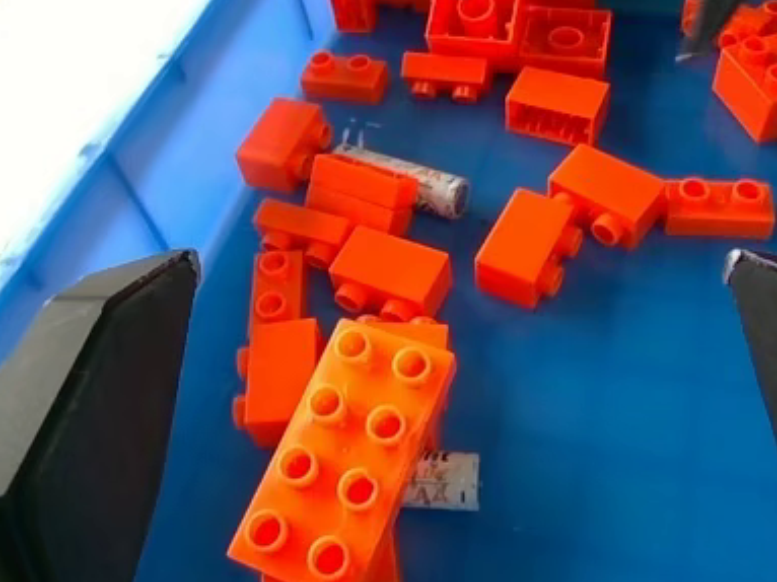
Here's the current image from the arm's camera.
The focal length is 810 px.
### how wide the orange bricks at pixel (534,31) is (centimetres)? Number only.
2.9

### Need depth of the orange bricks at pixel (534,31) from the camera. Report lengths in centimetres. Number only.
27.5

